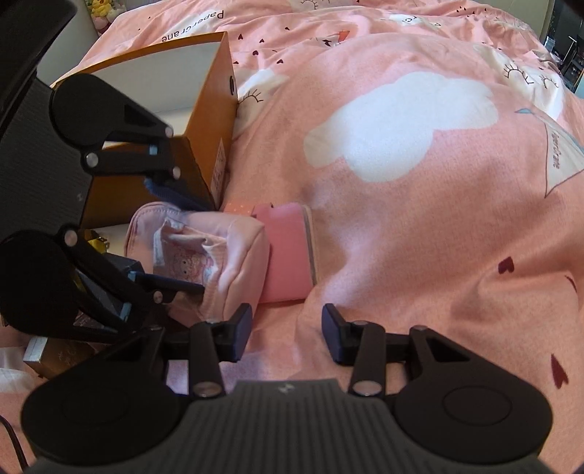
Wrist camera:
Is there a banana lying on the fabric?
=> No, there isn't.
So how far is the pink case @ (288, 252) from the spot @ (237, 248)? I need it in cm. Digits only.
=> 3.7
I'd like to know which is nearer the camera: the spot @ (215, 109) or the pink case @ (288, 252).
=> pink case
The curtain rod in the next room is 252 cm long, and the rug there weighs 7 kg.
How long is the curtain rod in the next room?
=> 252 cm
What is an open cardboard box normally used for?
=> It is normally used for storing or carrying things.
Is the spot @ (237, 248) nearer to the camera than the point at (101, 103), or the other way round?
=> point at (101, 103)
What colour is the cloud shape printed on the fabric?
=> White
